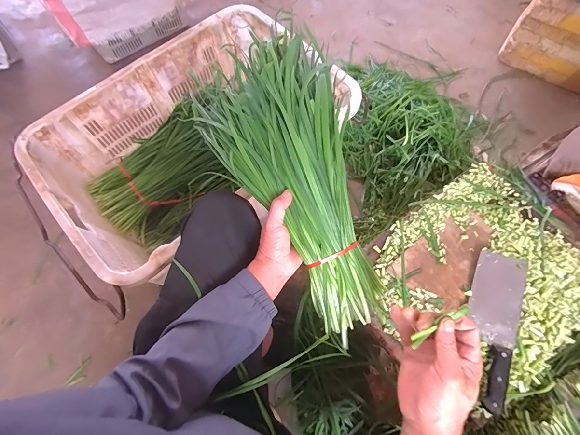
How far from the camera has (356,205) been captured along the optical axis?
995 millimetres

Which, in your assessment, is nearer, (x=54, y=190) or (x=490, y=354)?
(x=490, y=354)

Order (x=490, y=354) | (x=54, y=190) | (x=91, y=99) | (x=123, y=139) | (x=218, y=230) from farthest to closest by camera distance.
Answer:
(x=123, y=139)
(x=91, y=99)
(x=54, y=190)
(x=490, y=354)
(x=218, y=230)

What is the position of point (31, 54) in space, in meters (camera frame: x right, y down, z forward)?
(-1.064, -0.669, 1.240)

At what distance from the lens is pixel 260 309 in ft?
1.435

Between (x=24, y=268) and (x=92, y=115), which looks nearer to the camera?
(x=92, y=115)

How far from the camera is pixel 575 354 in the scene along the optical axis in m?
0.803

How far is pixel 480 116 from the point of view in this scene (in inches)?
44.35

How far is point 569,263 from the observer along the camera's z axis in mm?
629

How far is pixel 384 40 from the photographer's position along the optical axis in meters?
1.329

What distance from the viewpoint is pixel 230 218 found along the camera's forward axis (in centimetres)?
48.2

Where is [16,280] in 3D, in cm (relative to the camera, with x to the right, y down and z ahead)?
(-82.3, 19.1, 90.8)

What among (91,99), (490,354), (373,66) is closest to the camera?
(490,354)

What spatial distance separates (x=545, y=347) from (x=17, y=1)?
7.376 feet

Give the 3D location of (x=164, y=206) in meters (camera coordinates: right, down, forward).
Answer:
(-0.344, -0.030, 0.829)

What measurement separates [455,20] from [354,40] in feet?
1.572

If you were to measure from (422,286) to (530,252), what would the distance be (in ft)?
0.799

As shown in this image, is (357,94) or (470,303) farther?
(357,94)

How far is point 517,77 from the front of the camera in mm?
1195

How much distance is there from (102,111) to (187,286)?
1.788 feet

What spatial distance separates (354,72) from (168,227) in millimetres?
941

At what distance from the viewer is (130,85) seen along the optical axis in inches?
29.74

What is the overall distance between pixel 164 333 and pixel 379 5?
1.635 m
